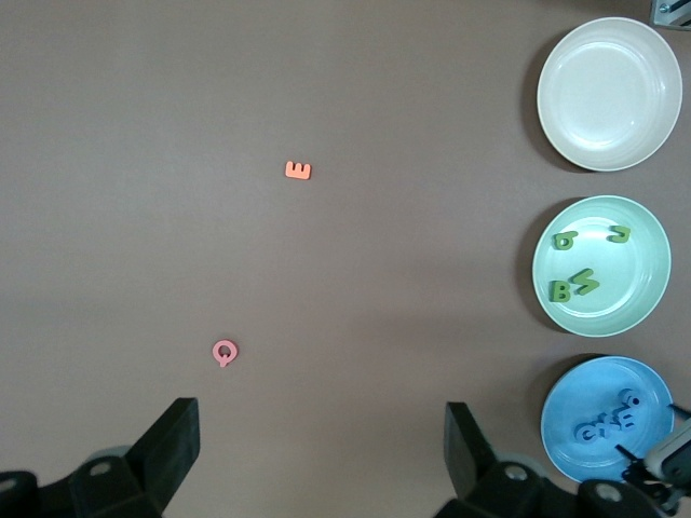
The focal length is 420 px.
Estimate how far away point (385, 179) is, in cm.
57.2
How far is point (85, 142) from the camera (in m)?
0.547
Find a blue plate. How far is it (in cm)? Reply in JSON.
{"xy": [572, 404], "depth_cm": 61.4}
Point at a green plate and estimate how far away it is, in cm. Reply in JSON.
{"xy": [637, 270], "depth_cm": 59.6}
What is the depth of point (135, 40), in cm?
53.6
